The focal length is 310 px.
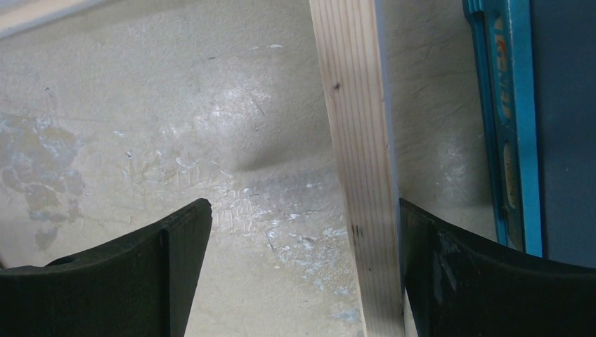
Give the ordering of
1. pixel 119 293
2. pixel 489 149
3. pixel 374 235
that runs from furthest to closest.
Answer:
pixel 489 149
pixel 374 235
pixel 119 293

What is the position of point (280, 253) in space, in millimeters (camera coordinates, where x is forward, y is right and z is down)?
(183, -14, 48)

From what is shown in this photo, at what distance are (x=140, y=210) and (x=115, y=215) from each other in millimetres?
21

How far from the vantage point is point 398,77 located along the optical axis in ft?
0.42

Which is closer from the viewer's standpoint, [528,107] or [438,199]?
[528,107]

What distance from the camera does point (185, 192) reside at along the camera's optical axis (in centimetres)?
17.8

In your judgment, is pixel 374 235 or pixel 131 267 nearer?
pixel 131 267

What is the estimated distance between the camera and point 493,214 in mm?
146

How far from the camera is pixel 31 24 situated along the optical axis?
15.2 centimetres

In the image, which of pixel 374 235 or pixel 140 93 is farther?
pixel 140 93

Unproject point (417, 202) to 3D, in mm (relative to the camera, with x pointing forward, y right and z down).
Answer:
(152, 56, 14)

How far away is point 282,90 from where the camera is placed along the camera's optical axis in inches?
5.57

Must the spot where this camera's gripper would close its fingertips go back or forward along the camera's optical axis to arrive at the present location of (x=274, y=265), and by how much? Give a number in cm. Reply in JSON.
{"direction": "forward", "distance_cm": 3.9}

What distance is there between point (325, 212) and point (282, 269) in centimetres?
5.2

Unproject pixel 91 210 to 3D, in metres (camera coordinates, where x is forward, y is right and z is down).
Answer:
(0.201, -0.142, 0.025)

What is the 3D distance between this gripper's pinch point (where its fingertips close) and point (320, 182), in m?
0.02

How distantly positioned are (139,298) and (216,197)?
0.304 ft

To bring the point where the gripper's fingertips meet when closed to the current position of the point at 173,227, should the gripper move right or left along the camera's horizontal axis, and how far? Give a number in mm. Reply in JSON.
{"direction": "left", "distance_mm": 44}

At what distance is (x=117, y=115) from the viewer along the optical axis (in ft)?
0.54

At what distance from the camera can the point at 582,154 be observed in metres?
0.09

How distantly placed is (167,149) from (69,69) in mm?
65

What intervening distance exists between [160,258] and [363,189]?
69 millimetres

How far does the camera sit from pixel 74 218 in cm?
20.8

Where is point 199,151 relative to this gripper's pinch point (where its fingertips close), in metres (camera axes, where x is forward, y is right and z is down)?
(0.015, -0.055, -0.027)

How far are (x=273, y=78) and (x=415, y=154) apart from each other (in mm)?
74

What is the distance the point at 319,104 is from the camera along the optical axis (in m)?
0.14

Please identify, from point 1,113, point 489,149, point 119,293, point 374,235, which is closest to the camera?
point 119,293
